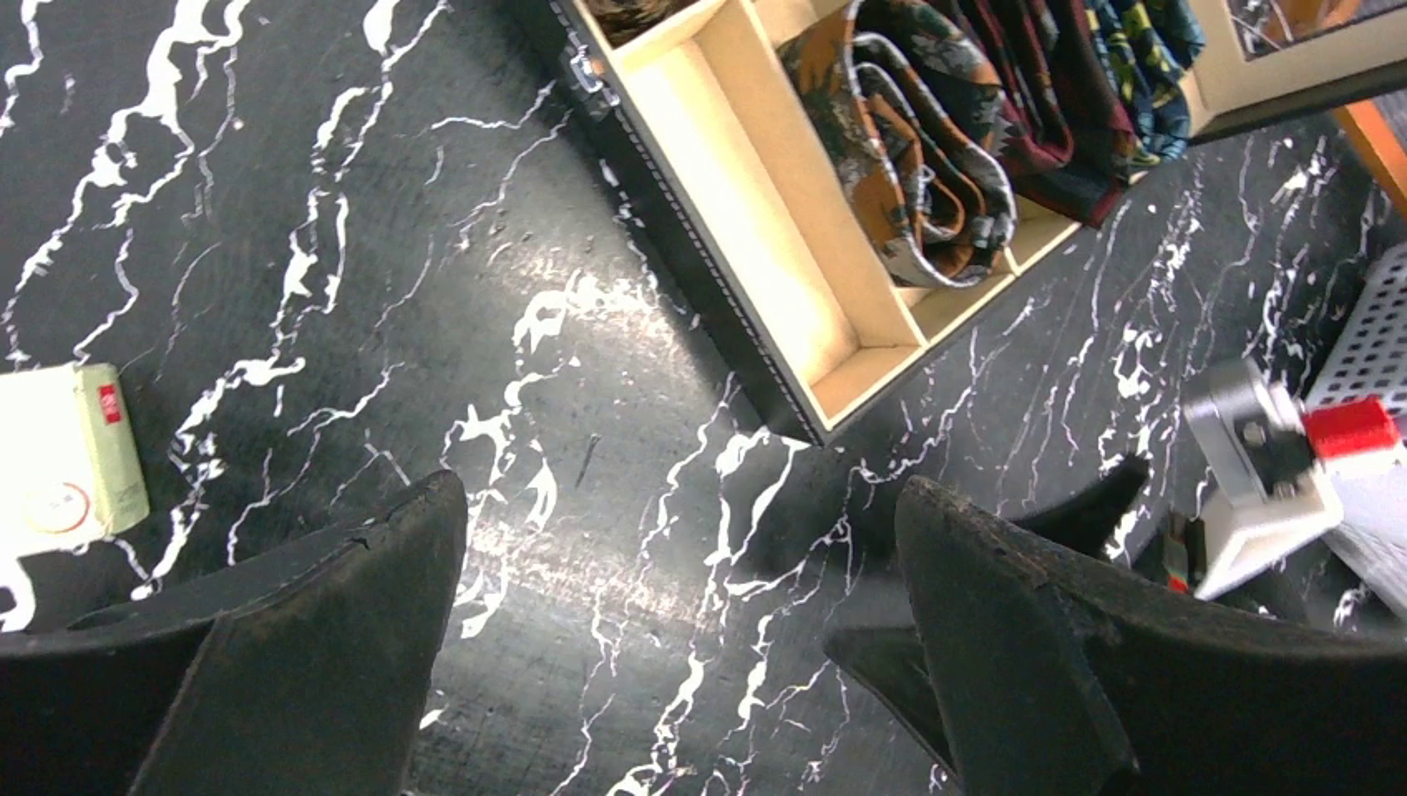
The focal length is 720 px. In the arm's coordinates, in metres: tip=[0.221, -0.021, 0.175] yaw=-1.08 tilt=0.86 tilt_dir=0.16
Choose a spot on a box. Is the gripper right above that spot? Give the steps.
Box: at (70, 471)
Going straight down, the gripper lands at: (546, 416)
Error right in the picture ≈ -0.152 m
Error up in the picture ≈ -0.008 m
Picture right, in the arm's axes = (cos(yaw), sin(yaw)) = (cos(-1.08), sin(-1.08)) = (0.471, -0.882)
Picture up, in the arm's axes = (-sin(yaw), cos(yaw)) = (0.882, 0.471)
Move = error right × picture right + error up × picture up = -0.152 × (0.471, -0.882) + (-0.008) × (0.882, 0.471) = (-0.079, 0.130) m
New position = tip + move = (0.221, -0.021) + (-0.079, 0.130) = (0.142, 0.109) m
Distance to move = √((-0.079)² + 0.130²) = 0.152 m
Lined up (within 0.02 m)? 0.152 ≥ 0.02, so no
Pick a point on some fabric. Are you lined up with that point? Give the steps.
Fabric: at (886, 57)
Going straight down, the gripper lands at: (546, 416)
Error right in the picture ≈ 0.111 m
Error up in the picture ≈ 0.135 m
Picture right, in the arm's axes = (cos(yaw), sin(yaw)) = (cos(-1.08), sin(-1.08)) = (0.471, -0.882)
Picture up, in the arm's axes = (-sin(yaw), cos(yaw)) = (0.882, 0.471)
Move = error right × picture right + error up × picture up = 0.111 × (0.471, -0.882) + 0.135 × (0.882, 0.471) = (0.171, -0.034) m
New position = tip + move = (0.221, -0.021) + (0.171, -0.034) = (0.392, -0.055) m
Distance to move = √(0.171² + (-0.034)²) = 0.174 m
Lined up (within 0.02 m)? 0.174 ≥ 0.02, so no
